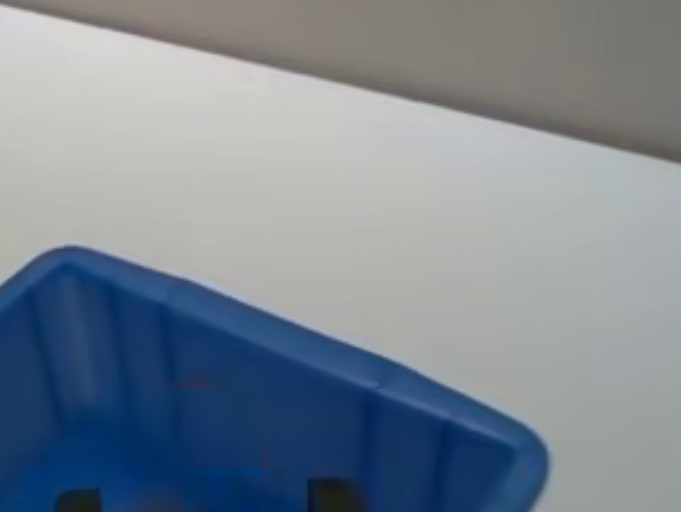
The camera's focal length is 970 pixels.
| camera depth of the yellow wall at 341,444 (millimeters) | Not found |
| box position in the image | 281,348 |
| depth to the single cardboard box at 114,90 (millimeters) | Not found |
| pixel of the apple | Apple not visible |
